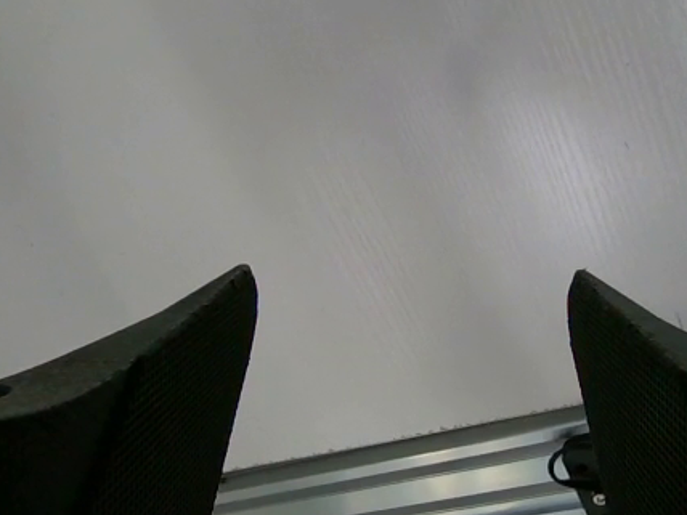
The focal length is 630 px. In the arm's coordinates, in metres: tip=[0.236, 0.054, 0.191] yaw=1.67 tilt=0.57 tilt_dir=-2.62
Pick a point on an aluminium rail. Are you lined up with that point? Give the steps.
Aluminium rail: pixel (434, 490)
Where the gripper would land: (508, 115)
Gap right in the image ≈ -0.034 m
Gap up in the image ≈ -0.255 m
Image right, in the arm's axes = (cos(yaw), sin(yaw)) = (cos(1.67), sin(1.67)) = (-0.099, 0.995)
Image up, in the arm's axes = (-sin(yaw), cos(yaw)) = (-0.995, -0.099)
Move = gap right × image right + gap up × image up = -0.034 × (-0.099, 0.995) + (-0.255) × (-0.995, -0.099) = (0.257, -0.009) m
Target = tip + move = (0.236, 0.054) + (0.257, -0.009) = (0.493, 0.045) m
Length of the move = √(0.257² + (-0.009)²) = 0.257 m
Lined up (within 0.02 m)? 0.257 ≥ 0.02, so no
